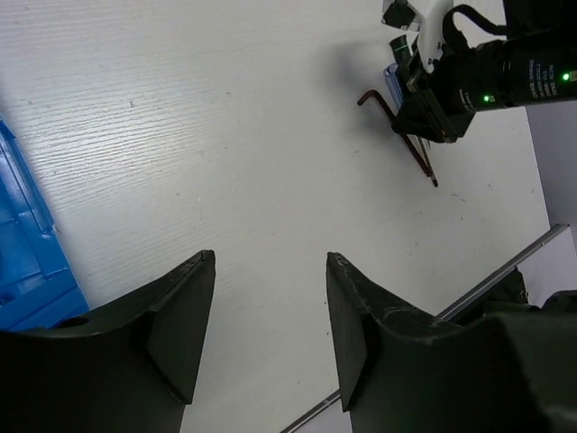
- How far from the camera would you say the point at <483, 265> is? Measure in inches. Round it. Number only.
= 21
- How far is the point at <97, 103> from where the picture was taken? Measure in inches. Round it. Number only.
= 11
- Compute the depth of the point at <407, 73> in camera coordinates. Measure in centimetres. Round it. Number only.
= 33
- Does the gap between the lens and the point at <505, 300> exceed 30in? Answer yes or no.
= No.
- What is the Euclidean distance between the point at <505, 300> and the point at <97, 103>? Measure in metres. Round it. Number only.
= 0.59
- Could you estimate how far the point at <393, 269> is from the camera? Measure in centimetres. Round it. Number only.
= 44
